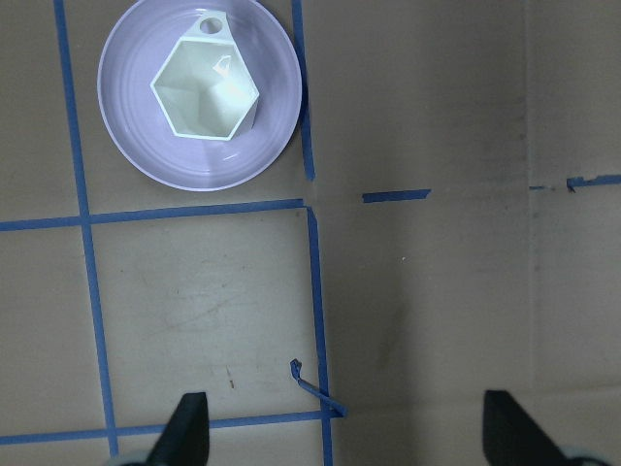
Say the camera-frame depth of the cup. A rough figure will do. That's 46 centimetres.
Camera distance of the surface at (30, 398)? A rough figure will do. Maybe 50 centimetres.
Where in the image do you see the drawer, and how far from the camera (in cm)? I can't see the drawer here.
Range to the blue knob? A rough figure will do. I can't tell, because I don't see any blue knob.
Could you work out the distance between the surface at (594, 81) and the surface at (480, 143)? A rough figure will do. It's about 14 centimetres.
